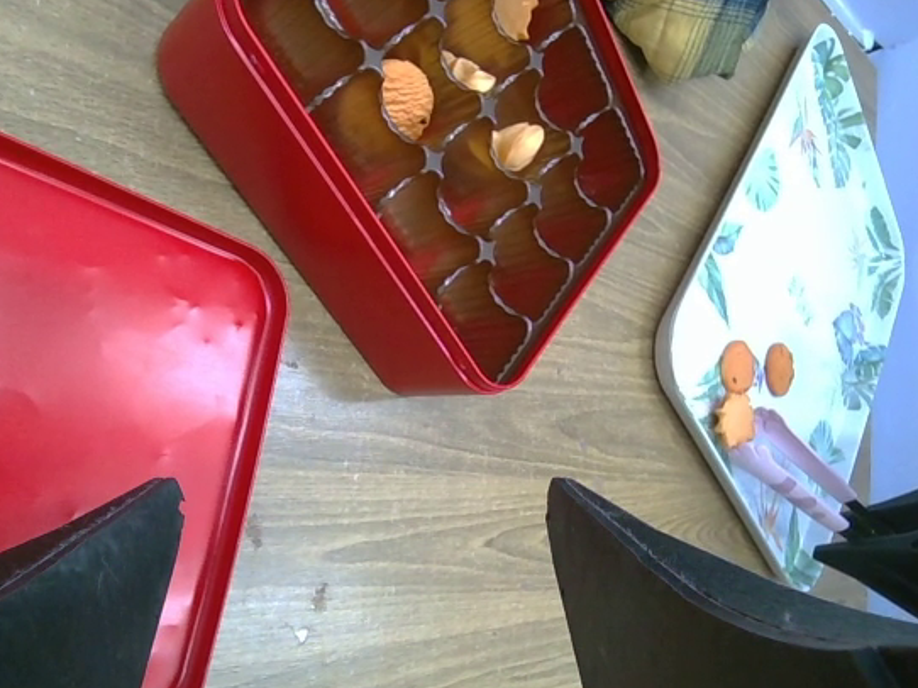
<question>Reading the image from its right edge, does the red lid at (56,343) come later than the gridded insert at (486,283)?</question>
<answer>yes</answer>
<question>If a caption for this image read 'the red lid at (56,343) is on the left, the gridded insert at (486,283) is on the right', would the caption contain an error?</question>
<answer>no</answer>
